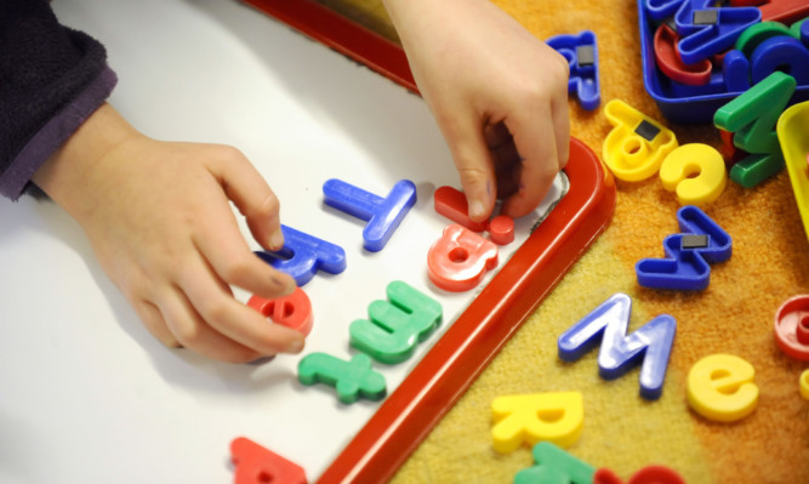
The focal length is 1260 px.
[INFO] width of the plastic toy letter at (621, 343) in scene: 4 centimeters.
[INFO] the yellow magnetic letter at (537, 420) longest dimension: 3 centimeters.
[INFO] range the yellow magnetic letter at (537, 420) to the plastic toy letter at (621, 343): 4 centimeters.
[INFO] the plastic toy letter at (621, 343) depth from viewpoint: 46 centimeters.
